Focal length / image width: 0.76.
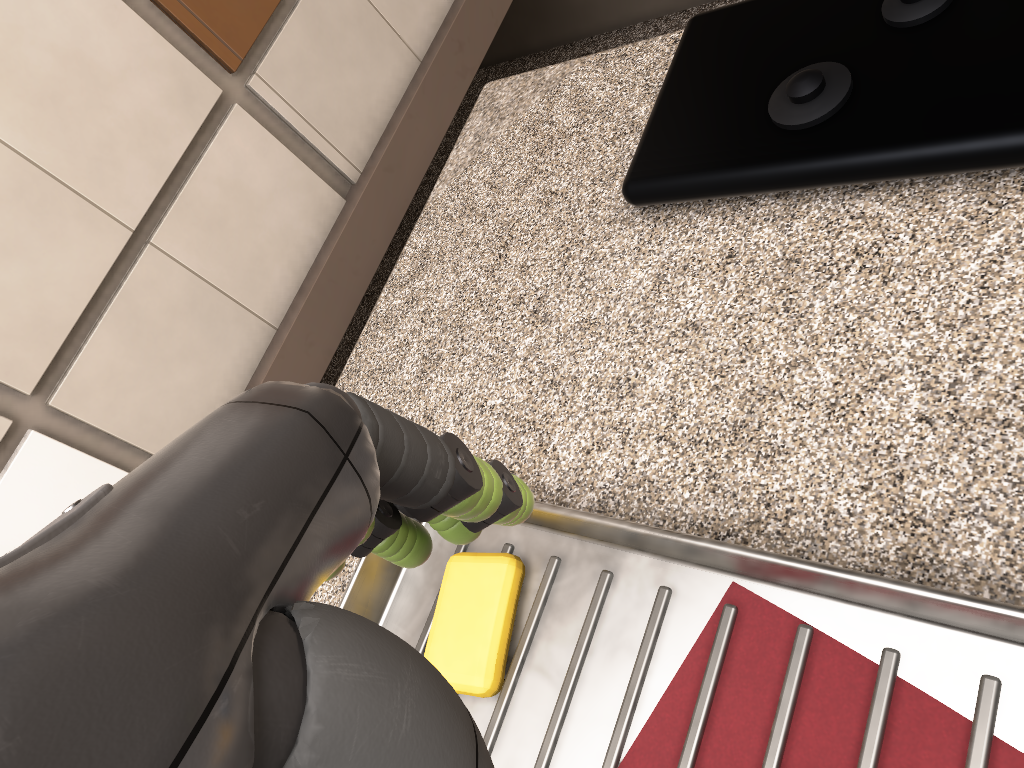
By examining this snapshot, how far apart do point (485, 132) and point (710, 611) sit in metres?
0.726

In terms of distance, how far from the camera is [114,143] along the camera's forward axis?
2.942ft

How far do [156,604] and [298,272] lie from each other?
1.052m

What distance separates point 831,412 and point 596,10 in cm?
219.4

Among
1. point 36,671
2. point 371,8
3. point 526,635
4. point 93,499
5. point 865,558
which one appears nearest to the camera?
point 36,671

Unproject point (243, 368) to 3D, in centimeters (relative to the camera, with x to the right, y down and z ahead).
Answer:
(-35.5, -2.0, 103.3)

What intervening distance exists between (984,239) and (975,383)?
11.8 centimetres

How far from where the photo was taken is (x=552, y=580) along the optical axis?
62.1 cm

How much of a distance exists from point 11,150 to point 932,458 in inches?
35.77

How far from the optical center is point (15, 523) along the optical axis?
33.36 inches

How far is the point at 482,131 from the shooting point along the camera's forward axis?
1.049 m

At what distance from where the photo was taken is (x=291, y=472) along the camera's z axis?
11.2cm

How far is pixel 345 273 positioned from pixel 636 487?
0.634m

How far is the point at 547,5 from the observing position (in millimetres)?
2471

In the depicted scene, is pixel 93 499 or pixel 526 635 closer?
pixel 93 499

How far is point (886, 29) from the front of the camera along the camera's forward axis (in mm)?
667

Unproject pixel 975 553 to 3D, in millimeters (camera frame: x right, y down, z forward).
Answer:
(277, 101, 467)

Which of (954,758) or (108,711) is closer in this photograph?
(108,711)

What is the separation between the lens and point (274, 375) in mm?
1037

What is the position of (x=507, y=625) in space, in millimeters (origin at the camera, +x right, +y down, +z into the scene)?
(-4, 190, 613)

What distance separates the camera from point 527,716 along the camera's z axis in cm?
57.9

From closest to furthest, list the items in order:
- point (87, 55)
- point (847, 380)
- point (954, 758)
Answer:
point (954, 758)
point (847, 380)
point (87, 55)

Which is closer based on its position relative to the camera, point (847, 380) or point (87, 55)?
point (847, 380)
